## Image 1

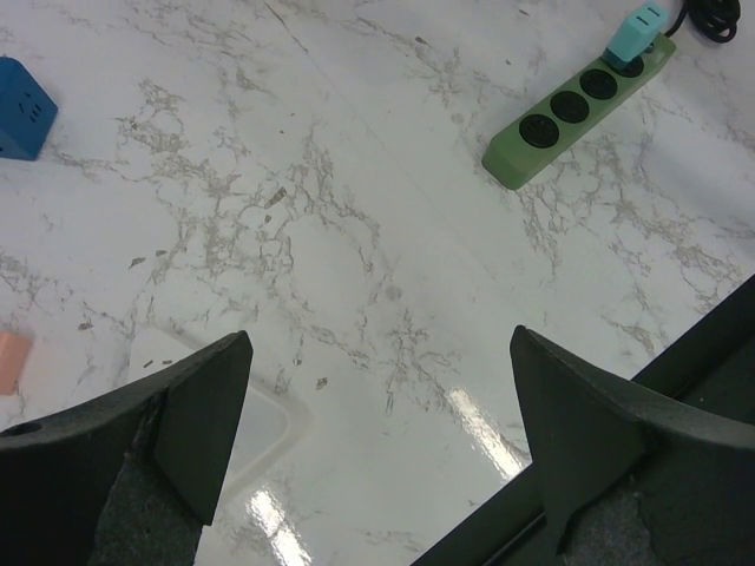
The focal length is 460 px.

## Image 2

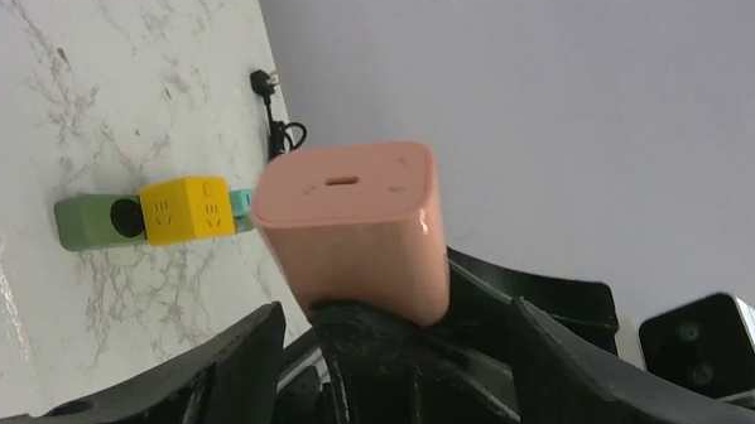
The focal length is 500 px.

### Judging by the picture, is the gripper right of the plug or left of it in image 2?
right

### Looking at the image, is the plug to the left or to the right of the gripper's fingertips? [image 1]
right

